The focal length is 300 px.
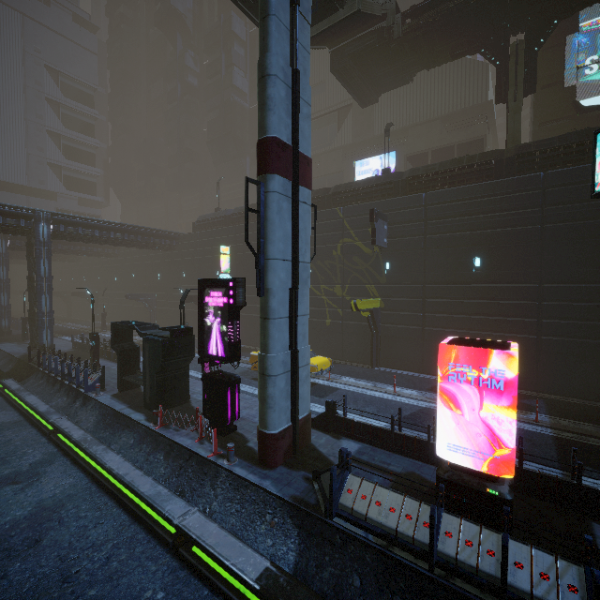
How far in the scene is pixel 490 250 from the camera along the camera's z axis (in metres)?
17.7

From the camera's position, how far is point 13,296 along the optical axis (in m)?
78.6

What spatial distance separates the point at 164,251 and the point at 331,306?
24.8m

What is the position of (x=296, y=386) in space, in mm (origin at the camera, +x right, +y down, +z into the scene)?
(-109, 2868, 9922)

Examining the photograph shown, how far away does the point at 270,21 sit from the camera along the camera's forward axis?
8.87 meters

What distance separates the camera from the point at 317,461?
9875 millimetres

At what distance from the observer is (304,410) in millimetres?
10555

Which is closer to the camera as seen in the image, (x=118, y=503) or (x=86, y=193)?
(x=118, y=503)

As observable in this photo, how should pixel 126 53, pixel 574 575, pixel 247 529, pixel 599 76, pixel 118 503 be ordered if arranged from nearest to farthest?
pixel 574 575
pixel 247 529
pixel 118 503
pixel 599 76
pixel 126 53

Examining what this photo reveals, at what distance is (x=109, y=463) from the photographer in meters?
10.4

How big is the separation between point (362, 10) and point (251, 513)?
2482 centimetres

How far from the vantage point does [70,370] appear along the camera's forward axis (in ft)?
57.9

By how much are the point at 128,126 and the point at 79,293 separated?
1748 inches

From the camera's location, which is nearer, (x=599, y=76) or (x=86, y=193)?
(x=599, y=76)

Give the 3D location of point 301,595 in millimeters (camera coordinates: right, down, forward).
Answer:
(28, 5846, 5930)

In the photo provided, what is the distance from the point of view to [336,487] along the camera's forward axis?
293 inches

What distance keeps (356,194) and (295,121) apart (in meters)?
14.5

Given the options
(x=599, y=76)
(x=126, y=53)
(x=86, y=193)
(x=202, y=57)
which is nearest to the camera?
(x=599, y=76)

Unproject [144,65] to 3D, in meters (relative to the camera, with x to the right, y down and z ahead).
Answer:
(-34.88, -52.79, 67.44)

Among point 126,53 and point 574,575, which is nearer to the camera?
point 574,575

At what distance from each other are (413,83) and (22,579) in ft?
150

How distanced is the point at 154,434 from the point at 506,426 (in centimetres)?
1442

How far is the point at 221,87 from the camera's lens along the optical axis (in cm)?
4712
